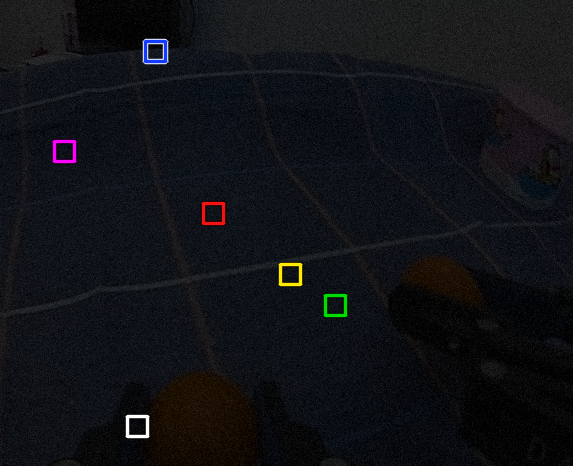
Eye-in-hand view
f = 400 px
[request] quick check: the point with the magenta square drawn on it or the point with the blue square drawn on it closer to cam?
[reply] the point with the magenta square drawn on it
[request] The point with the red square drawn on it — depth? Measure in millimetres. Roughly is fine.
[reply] 222 mm
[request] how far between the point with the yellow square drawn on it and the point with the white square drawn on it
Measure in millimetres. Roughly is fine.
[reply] 117 mm
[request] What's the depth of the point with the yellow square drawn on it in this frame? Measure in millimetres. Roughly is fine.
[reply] 193 mm
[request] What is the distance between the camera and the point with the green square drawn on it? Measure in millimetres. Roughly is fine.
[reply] 181 mm
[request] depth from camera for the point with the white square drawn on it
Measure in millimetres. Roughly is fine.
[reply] 86 mm
